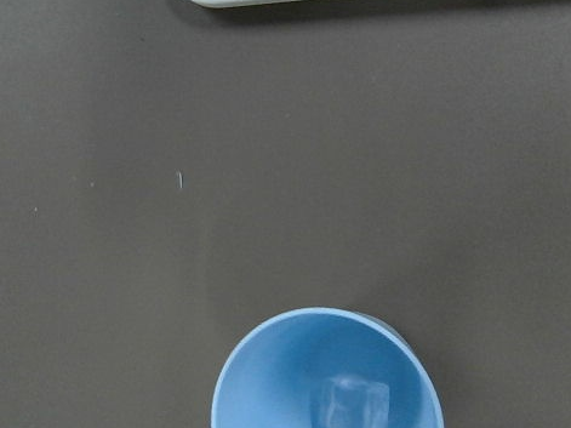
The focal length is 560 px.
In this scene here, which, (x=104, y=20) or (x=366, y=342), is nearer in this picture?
(x=366, y=342)

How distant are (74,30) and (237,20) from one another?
0.10 meters

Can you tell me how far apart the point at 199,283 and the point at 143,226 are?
44mm

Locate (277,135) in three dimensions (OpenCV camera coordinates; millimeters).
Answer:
(-4, -39, 280)

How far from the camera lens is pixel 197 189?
0.29 metres

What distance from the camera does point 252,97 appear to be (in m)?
0.28

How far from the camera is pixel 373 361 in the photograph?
9.93 inches

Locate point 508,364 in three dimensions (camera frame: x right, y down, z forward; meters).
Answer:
(0.097, 0.065, 0.246)

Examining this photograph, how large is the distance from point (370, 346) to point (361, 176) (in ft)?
0.26

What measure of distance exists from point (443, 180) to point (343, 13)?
0.10 meters

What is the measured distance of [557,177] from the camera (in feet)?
0.81

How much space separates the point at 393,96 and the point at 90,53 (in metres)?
0.17

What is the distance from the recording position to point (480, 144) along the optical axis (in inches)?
10.05

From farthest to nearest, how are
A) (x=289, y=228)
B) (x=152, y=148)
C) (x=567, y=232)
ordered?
(x=152, y=148) > (x=289, y=228) > (x=567, y=232)

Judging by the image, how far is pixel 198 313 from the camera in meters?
0.28

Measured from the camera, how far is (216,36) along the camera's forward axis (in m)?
0.29

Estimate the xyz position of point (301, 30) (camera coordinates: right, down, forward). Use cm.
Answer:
(0.8, -9.2, 28.0)

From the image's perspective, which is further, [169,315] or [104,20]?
[104,20]

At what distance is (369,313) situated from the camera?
26.3cm

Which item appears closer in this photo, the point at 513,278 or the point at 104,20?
the point at 513,278

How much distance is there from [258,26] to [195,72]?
0.133 ft

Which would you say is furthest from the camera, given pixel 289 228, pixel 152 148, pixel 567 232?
pixel 152 148

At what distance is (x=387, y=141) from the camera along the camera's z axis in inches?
10.47
